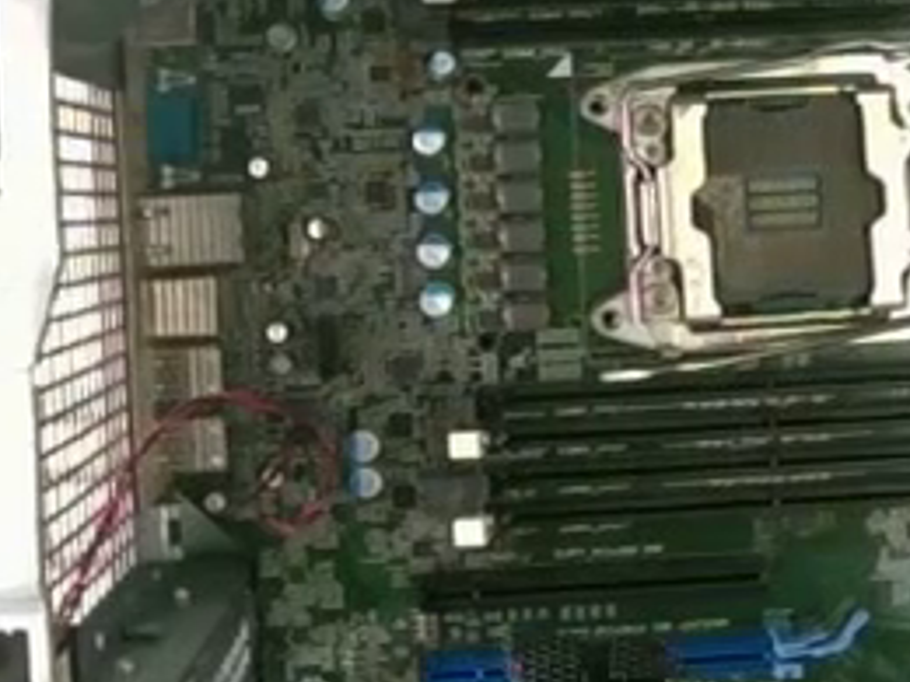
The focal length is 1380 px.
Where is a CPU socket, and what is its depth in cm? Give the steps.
Location: (785, 180)
Endpoints: (772, 64), (785, 340)
Apparent span = √((785 - 772)² + (340 - 64)²) = 276 px
Real span ≈ 7.2 cm
Depth = focal length · real span / apparent span = 1380 · 7.2 / 276 = 36.0 cm
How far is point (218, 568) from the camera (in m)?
0.351
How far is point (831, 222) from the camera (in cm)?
35.9
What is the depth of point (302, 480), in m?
0.357
